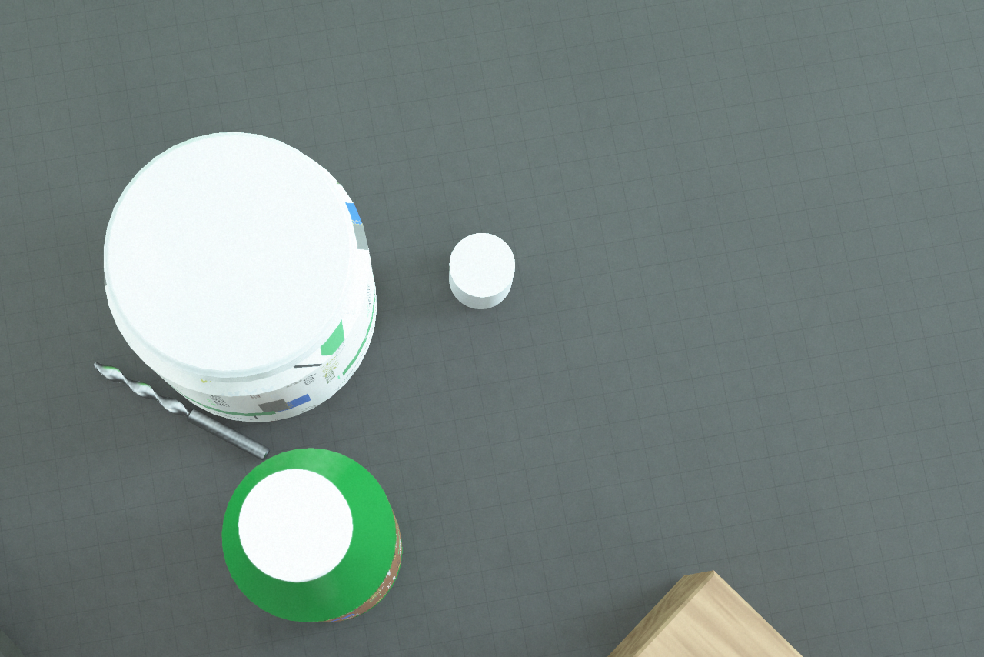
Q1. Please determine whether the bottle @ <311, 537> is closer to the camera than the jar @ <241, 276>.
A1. yes

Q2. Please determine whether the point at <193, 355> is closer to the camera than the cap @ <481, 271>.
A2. yes

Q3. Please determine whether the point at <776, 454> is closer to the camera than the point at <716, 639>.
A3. no

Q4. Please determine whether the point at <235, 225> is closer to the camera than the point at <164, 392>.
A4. yes

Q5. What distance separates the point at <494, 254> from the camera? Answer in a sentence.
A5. The depth is 600mm.

